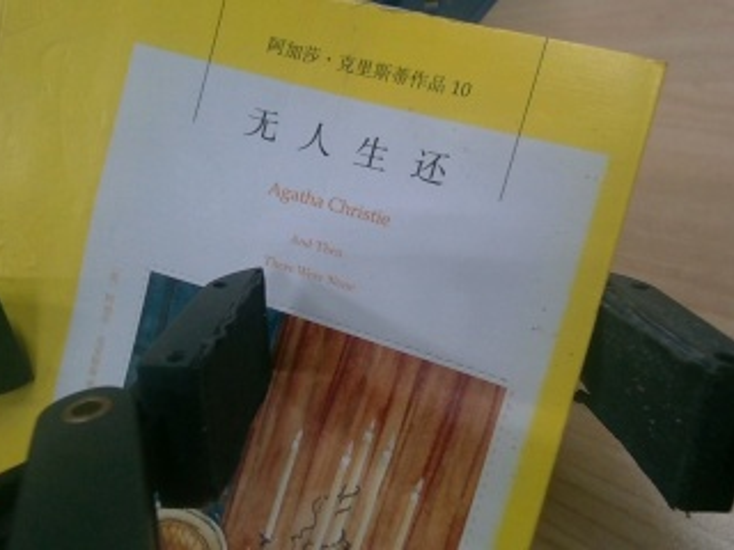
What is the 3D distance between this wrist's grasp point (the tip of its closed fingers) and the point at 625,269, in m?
0.08

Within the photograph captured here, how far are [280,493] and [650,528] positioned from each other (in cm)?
8.6

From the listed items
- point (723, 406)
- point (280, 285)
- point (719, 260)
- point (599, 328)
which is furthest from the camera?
point (719, 260)

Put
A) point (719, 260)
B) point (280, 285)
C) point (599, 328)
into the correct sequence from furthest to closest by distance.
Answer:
point (719, 260) > point (280, 285) > point (599, 328)

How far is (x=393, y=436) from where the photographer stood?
3.74 inches

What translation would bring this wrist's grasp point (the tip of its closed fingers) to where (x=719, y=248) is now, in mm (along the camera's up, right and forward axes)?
(14, 94, 34)

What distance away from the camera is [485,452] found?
0.09m

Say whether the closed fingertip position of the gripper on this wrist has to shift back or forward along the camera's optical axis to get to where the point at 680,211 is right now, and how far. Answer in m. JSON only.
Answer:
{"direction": "forward", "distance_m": 0.047}

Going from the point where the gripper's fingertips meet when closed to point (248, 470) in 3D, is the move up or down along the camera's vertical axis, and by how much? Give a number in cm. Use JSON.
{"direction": "down", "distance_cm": 3.3}

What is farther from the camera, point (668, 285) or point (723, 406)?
point (668, 285)

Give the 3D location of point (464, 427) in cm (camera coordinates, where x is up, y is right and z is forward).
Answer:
(-2.8, 1.8, 9.2)

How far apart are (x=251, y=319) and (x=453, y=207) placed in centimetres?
3.8

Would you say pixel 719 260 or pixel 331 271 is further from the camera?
pixel 719 260

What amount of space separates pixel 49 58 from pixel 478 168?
9.7cm

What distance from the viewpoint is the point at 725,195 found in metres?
0.16

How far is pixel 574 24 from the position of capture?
0.829 ft

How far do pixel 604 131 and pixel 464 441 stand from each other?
6.1cm

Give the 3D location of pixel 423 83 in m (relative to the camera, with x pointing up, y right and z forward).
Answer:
(0.037, 0.011, 0.095)

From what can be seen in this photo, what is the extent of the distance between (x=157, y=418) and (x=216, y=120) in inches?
2.57

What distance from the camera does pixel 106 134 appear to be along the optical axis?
0.11 meters

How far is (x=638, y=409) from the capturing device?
7.2 centimetres

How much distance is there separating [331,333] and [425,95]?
0.163 feet

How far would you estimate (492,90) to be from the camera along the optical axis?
0.303ft

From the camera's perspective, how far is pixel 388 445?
0.10 m

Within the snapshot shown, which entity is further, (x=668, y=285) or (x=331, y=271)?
(x=668, y=285)

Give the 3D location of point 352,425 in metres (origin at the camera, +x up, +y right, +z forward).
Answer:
(-0.029, -0.003, 0.097)

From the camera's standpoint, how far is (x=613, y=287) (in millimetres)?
83
